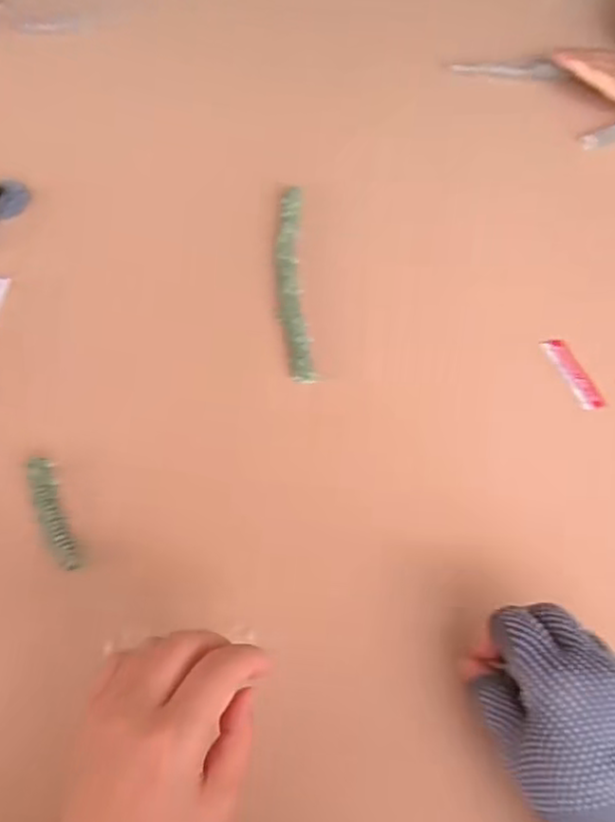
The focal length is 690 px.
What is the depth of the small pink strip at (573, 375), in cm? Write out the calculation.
Edges: (549, 340), (598, 410)
Actual span ≈ 6.7 cm
Span in pixels = √((598 - 549)² + (410 - 340)²) = 85 px
Depth = focal length · actual span / span in pixels = 690 · 6.7 / 85 = 54.4 cm
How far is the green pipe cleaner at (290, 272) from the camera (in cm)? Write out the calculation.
Edges: (285, 188), (300, 382)
Actual span ≈ 16.2 cm
Span in pixels = √((300 - 285)² + (382 - 188)²) = 195 px
Depth = focal length · actual span / span in pixels = 690 · 16.2 / 195 = 57.3 cm
